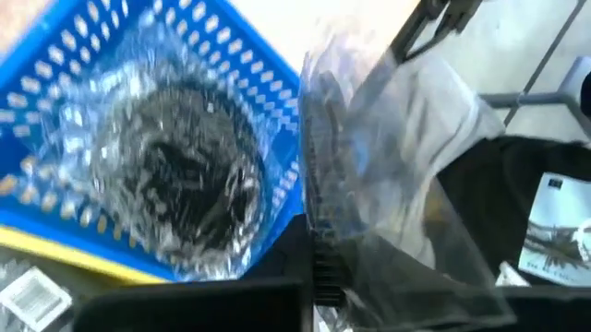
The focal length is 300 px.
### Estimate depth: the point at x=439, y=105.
60.8 centimetres

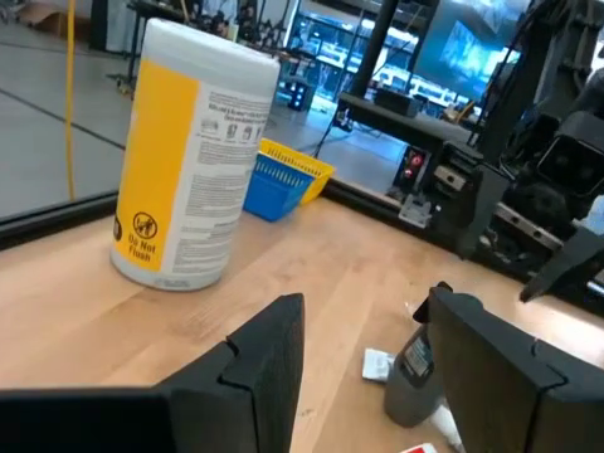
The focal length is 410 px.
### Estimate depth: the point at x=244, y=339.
7.6 centimetres

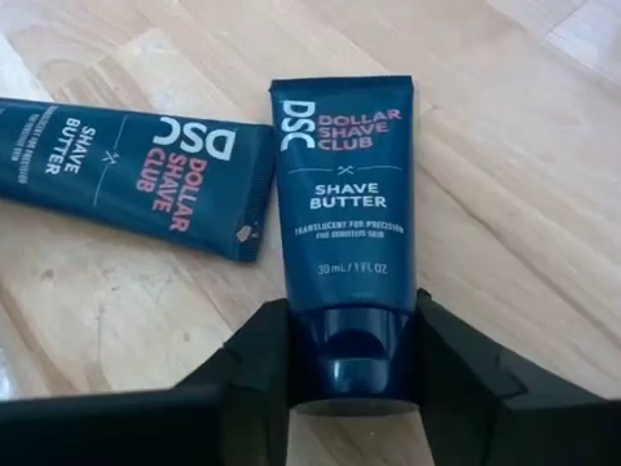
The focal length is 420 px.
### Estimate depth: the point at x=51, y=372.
11.0 centimetres

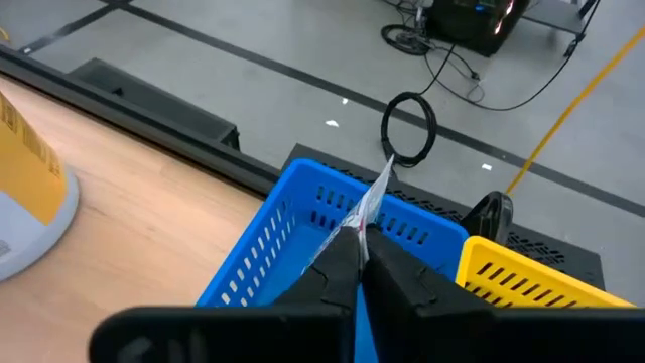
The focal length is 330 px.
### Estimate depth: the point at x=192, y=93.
150.4 centimetres

